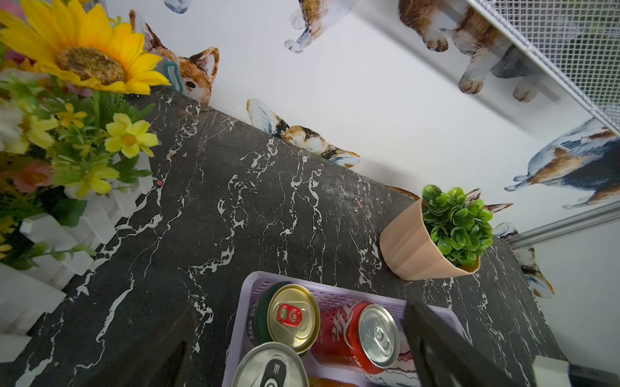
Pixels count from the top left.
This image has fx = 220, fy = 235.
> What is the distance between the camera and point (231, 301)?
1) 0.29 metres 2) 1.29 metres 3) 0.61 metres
1
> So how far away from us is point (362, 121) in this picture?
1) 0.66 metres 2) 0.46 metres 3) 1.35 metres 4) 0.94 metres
2
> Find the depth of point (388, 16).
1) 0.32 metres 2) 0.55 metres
1
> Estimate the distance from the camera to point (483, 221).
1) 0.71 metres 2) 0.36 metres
2
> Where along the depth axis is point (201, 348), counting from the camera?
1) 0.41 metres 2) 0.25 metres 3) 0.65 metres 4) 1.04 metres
2
